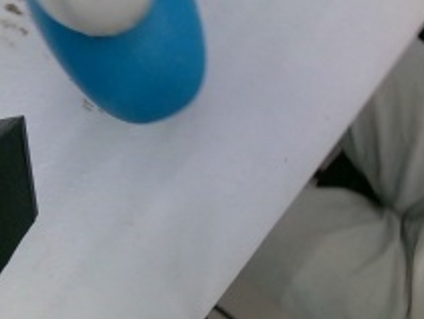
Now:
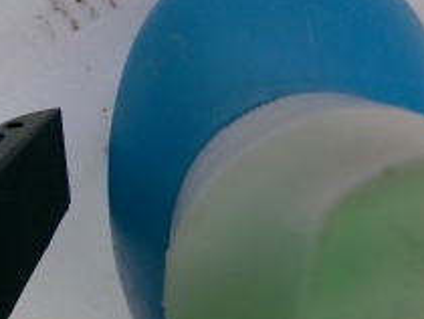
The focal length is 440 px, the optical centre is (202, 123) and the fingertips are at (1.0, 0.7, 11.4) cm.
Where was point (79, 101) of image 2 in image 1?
[51, 82]
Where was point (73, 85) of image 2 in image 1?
[42, 72]
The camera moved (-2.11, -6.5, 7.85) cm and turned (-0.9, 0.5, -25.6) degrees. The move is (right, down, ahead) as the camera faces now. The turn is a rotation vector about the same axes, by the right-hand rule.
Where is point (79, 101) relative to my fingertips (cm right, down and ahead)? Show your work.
In image 1: (51, 82)
Lens distortion: small
With the camera's turn undone = (51, 82) rotated by (0.9, -0.5, 25.6) degrees = (81, 13)
Parallax in y = 13 − 101 = -88 px
Pixels from centre = 13 − 123 = -110 px
Depth = (focal length × move down − pixels from centre × move ahead) ÷ parallax = (440 × (-6.5) − (-110) × 7.85) ÷ (-88) = (-2860 − (-863.5)) ÷ (-88) = -1996.5 ÷ (-88) = 22.7 cm
Right of the camera = (x − centre x) × depth ÷ focal length = (79 − 202) × 22.7 ÷ 440 = -6.3 cm
Down from the camera = (y − centre y) × depth ÷ focal length = (101 − 123) × 22.7 ÷ 440 = -1.1 cm
Offset = (right, down, depth) − fingertips = (-6.3, -1.1, 22.7) − (1.0, 0.7, 11.4) = (-7.3, -1.8, 11.3) cm
If I closed now, would that point be between the fingertips? no
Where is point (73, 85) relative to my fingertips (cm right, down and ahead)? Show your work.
In image 1: (42, 72)
Lens distortion: small
With the camera's turn undone = (42, 72) rotated by (0.9, -0.5, 25.6) degrees = (77, 0)
Parallax in y = 0 − 85 = -85 px
Pixels from centre = 0 − 123 = -123 px
Depth = (focal length × move down − pixels from centre × move ahead) ÷ parallax = (440 × (-6.5) − (-123) × 7.85) ÷ (-85) = (-2860 − (-965.55)) ÷ (-85) = -1894.45 ÷ (-85) = 22.3 cm
Right of the camera = (x − centre x) × depth ÷ focal length = (73 − 202) × 22.3 ÷ 440 = -6.5 cm
Down from the camera = (y − centre y) × depth ÷ focal length = (85 − 123) × 22.3 ÷ 440 = -1.9 cm
Offset = (right, down, depth) − fingertips = (-6.5, -1.9, 22.3) − (1.0, 0.7, 11.4) = (-7.5, -2.6, 10.9) cm
If I closed now, would that point be between the fingertips? no
